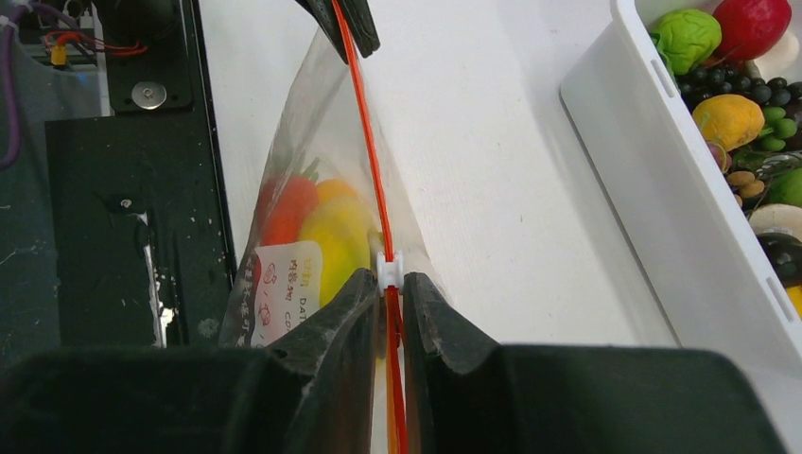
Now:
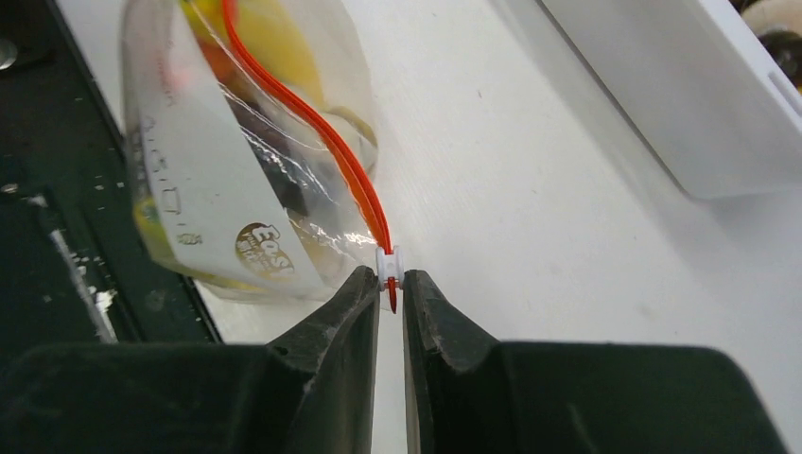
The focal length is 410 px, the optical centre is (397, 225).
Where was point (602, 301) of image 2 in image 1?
hidden
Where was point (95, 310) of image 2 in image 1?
[158, 323]
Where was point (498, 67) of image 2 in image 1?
[542, 200]
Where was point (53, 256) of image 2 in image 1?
[140, 268]
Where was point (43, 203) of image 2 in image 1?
[145, 221]
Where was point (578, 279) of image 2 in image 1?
hidden
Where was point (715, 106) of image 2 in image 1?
[720, 287]
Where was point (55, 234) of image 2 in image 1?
[146, 249]
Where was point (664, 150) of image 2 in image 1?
[670, 308]
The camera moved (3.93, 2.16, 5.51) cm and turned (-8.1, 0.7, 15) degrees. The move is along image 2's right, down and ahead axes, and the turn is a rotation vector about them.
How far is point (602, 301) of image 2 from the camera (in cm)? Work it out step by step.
In image 1: hidden, so can't triangulate
Depth ≈ 38.8 cm
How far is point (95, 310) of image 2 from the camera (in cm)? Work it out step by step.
In image 1: (158, 323)
Lens distortion: small
Without the rotation = (158, 323) rotated by (8.1, -0.7, -15) degrees = (185, 321)
Disparity in x = 185 - 95 = 90 px
Pixels from centre = 185 - 397 = -212 px
Depth = (focal length · move right - pixels from centre · move ahead) / disparity = (410 · 3.93 - (-212) · 5.51) / 90 = (1611.3 - (-1168.12)) / 90 = 2779.42 / 90 = 30.9 cm
